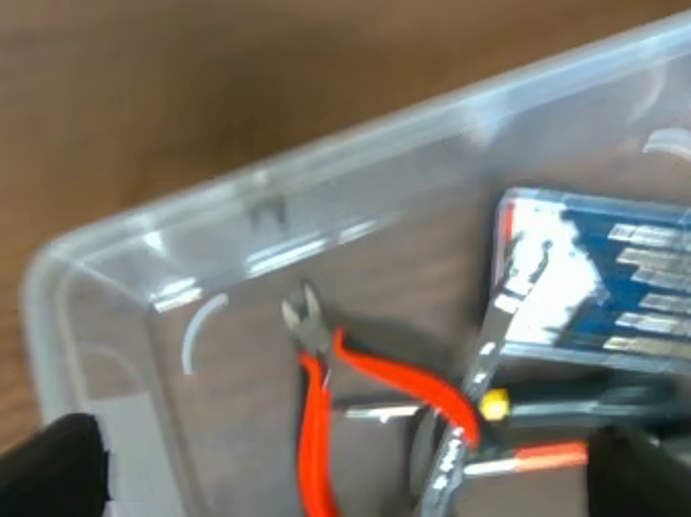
In terms of distance to the camera, which is greater: the point at (427,82) or the point at (449,391)?
point at (427,82)
What's the camera's distance to the point at (596,277)? I need it in centimetres. Number only.
29.7
Report the depth value at the point at (467,72). I need it in centimetres. Number only.
32.9
What's the distance from my viewpoint to the point at (528,509)? I need it in centimetres. Number only.
29.1
